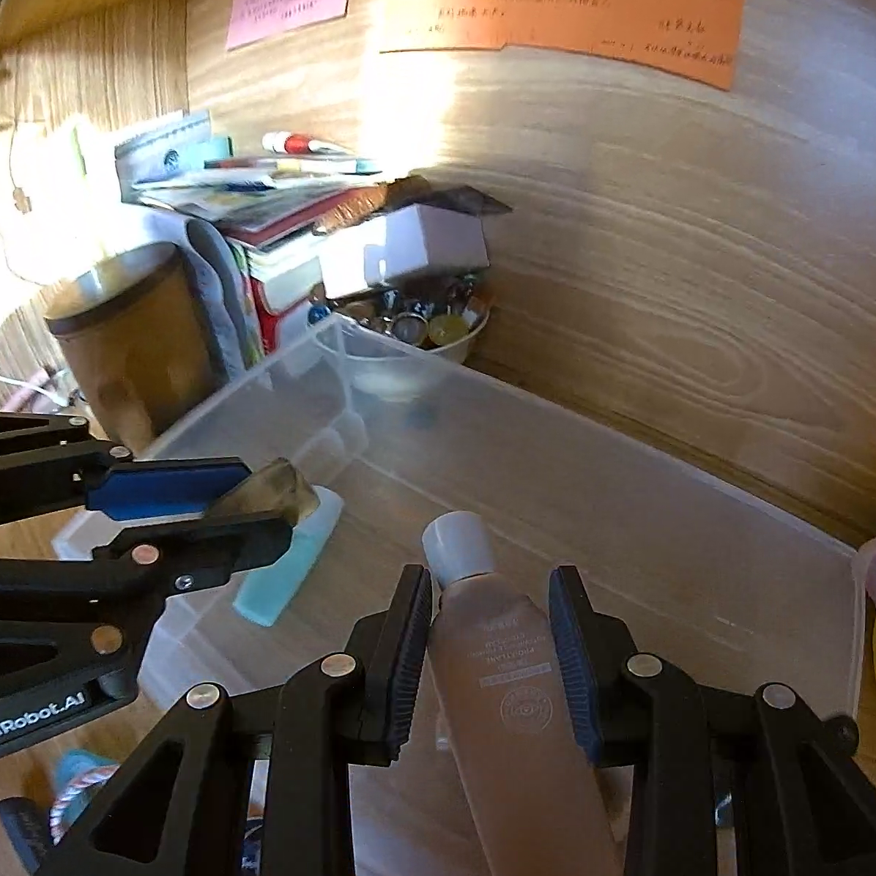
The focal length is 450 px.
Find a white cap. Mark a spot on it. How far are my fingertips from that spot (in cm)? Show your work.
Where the fingertips would meet: pixel (490, 594), depth: about 12.9 cm
White cap: pixel (455, 543), depth: about 12.4 cm
Forward = object depth - fingertip depth = 12.4 - 12.9 = -0.5 cm
Right of the fingertips: about -1.0 cm
Down from the fingertips: about -1.6 cm
Total distance = sqrt(forward^2 + right^2 + down^2) = sqrt((-0.5)^2 + (-1.0)^2 + (-1.6)^2) = 2.0 cm
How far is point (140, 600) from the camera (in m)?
0.08
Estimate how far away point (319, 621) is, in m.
0.18
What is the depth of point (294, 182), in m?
0.19
